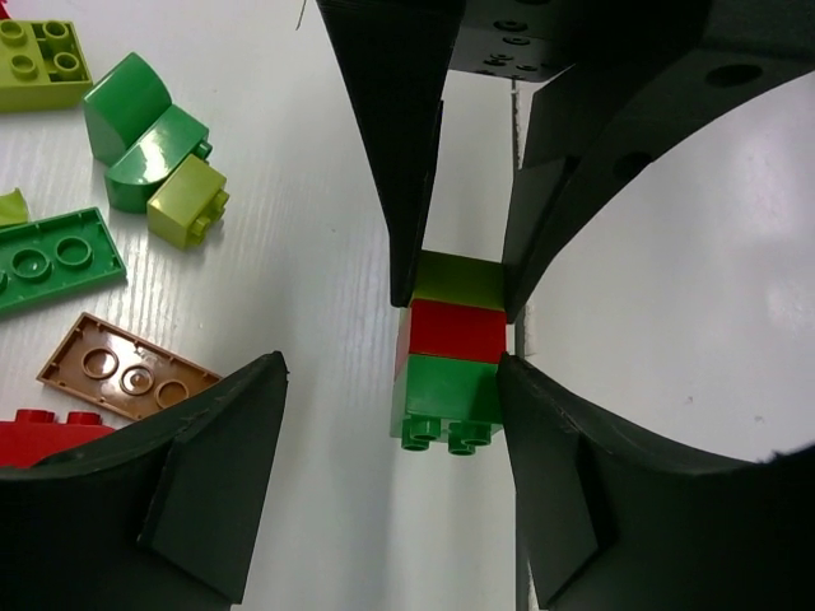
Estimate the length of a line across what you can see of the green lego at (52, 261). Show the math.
Actual size ≈ 3.3 cm
Endpoints: (40, 221), (63, 294)
Apparent size = sqrt((63 - 40)^2 + (294 - 221)^2) = 77 px
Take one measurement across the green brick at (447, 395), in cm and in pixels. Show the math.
Actual size ≈ 2.6 cm
Endpoints: (443, 440), (452, 359)
Apparent size = sqrt((452 - 443)^2 + (440 - 359)^2) = 81 px
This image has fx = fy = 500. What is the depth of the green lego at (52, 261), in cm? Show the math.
Distance from the camera = focal length * actual size / apparent size = 500 * 3.3 / 77 = 21.4 cm
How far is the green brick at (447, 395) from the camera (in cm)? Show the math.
Distance from the camera = focal length * actual size / apparent size = 500 * 2.6 / 81 = 16.0 cm
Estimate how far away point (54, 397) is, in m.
0.206
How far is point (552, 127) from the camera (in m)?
0.136
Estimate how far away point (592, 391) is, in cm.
33.1
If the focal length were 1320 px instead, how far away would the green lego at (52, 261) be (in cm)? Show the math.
Distance from the camera = focal length * actual size / apparent size = 1320 * 3.3 / 77 = 56.6 cm
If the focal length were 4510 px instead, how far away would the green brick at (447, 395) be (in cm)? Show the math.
Distance from the camera = focal length * actual size / apparent size = 4510 * 2.6 / 81 = 144.8 cm
